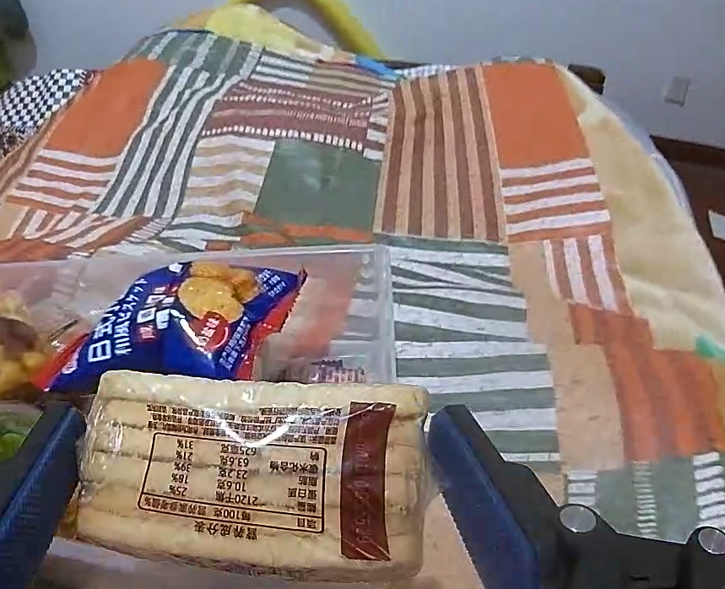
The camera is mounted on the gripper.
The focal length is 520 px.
Depth reading at pixel <458, 401>?
(A) 12.3 centimetres
(B) 26.0 centimetres
(C) 54.9 centimetres
-> (B) 26.0 centimetres
Depth reading at pixel <440, 537>?
(A) 62.5 centimetres
(B) 12.0 centimetres
(C) 20.8 centimetres
(D) 36.1 centimetres
-> (C) 20.8 centimetres
Depth reading at pixel <202, 517>?
(A) 10.5 centimetres
(B) 17.3 centimetres
-> (A) 10.5 centimetres
Depth reading at pixel <219, 416>?
(A) 20.6 centimetres
(B) 11.3 centimetres
-> (B) 11.3 centimetres
Depth reading at pixel <559, 130>?
(A) 103.0 centimetres
(B) 51.5 centimetres
-> (B) 51.5 centimetres
Depth reading at pixel <484, 18>?
(A) 254.9 centimetres
(B) 133.0 centimetres
(C) 69.4 centimetres
(D) 488.3 centimetres
-> (B) 133.0 centimetres
